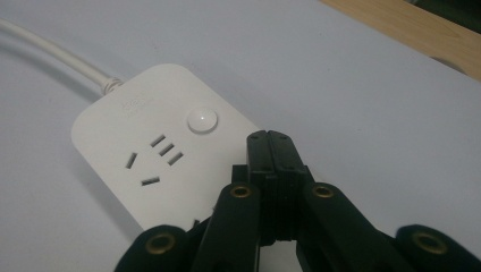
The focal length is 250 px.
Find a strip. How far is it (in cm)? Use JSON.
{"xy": [153, 153], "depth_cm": 11.1}
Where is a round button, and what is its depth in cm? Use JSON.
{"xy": [203, 119], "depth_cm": 11.9}
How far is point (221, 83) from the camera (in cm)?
17.2
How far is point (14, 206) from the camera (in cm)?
12.6
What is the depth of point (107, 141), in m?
0.113
